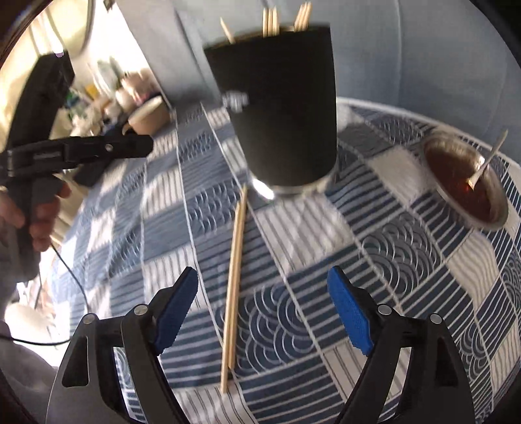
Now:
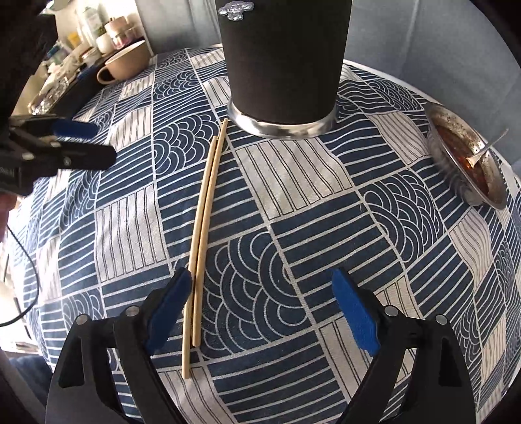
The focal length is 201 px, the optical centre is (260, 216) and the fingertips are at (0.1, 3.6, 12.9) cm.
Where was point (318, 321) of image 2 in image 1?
[323, 347]
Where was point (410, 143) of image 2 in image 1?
[409, 180]
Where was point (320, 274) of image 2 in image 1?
[324, 313]
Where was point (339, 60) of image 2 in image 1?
[332, 120]
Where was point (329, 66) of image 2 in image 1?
[323, 128]
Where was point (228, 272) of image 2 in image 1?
[255, 314]
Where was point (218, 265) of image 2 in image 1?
[247, 309]
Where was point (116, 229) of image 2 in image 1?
[164, 281]
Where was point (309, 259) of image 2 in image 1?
[316, 302]
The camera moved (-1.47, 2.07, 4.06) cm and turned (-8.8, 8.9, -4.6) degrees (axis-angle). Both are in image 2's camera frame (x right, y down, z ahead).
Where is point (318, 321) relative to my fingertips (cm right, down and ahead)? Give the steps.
In image 1: (323, 347)
Lens distortion: too large to triangulate
Depth ≈ 10.6 cm
Right of the camera ≈ 3.5 cm
Down from the camera ≈ 6.3 cm
Offset = (right, down, depth) − fingertips = (3.5, 6.3, 10.6) − (0.1, 3.6, 12.9) = (3.4, 2.7, -2.3) cm
If I closed now, would that point be between the fingertips? no
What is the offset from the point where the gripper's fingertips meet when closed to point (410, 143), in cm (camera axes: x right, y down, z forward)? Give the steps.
In image 1: (409, 180)
Lens distortion: too large to triangulate
Depth ≈ 16.1 cm
Right of the camera ≈ 16.3 cm
Down from the camera ≈ -7.9 cm
Offset = (right, down, depth) − fingertips = (16.3, -7.9, 16.1) − (0.1, 3.6, 12.9) = (16.2, -11.5, 3.2) cm
If I closed now, would that point be between the fingertips? no
